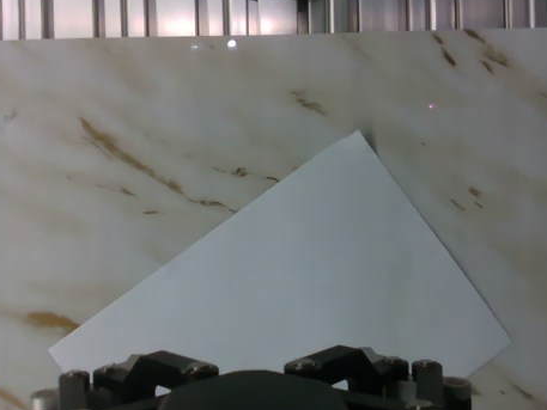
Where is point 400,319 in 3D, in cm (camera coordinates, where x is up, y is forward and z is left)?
(-9.0, 42.6, -9.9)

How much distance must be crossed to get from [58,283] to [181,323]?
100 millimetres

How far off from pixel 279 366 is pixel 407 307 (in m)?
0.110

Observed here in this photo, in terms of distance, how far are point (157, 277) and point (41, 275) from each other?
0.089 meters

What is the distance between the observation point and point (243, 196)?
42.1 centimetres

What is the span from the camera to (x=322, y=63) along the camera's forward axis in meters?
0.423

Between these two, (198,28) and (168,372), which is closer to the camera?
(168,372)

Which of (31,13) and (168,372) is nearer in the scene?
(168,372)

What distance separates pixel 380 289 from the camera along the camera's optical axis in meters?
0.425

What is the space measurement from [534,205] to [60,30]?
1.292 ft

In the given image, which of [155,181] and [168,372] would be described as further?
[155,181]

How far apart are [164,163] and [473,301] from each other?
264 mm

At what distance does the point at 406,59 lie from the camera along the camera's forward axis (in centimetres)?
42.6

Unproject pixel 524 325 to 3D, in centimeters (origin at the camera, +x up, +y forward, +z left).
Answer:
(-9.5, 43.0, -19.7)

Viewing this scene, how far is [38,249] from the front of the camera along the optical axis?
0.415 m

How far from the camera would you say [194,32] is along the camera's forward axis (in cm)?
42.2

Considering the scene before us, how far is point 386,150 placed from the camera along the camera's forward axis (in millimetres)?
425

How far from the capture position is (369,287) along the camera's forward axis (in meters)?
0.425

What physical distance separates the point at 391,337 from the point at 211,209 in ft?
0.567

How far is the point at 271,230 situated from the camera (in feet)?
1.383

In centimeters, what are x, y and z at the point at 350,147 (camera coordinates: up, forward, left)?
(4.5, 42.4, -6.0)
